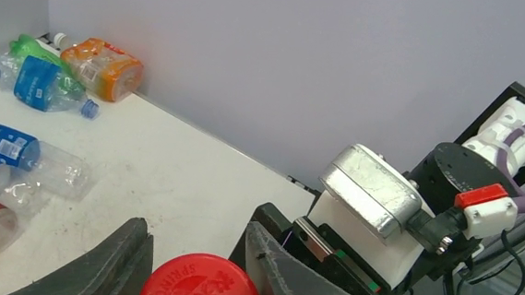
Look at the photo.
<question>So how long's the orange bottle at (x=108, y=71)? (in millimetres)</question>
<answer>I make the orange bottle at (x=108, y=71) about 201 millimeters.</answer>
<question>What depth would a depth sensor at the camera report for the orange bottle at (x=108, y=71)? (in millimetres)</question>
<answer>I'd say 779 millimeters.</answer>
